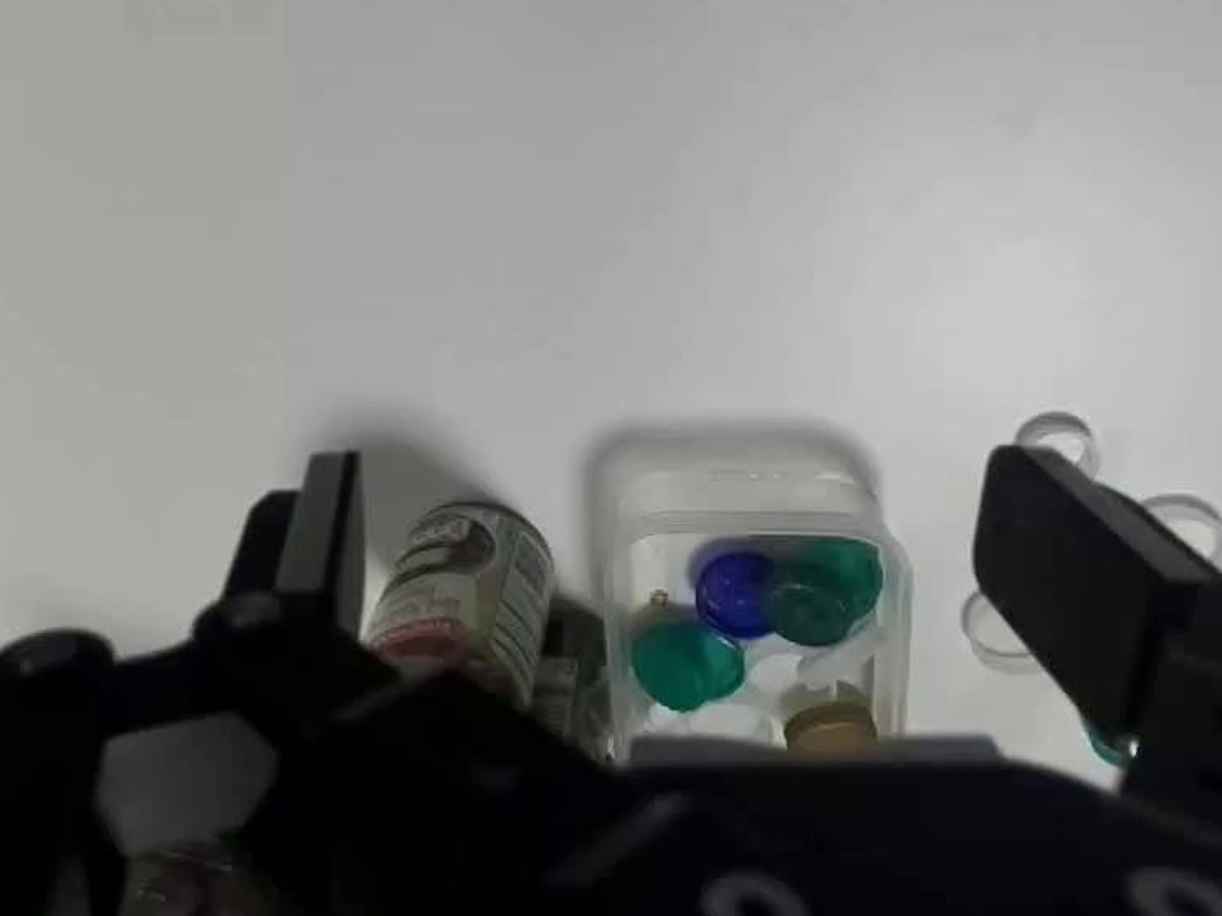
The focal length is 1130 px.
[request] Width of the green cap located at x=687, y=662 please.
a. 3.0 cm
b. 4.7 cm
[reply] b
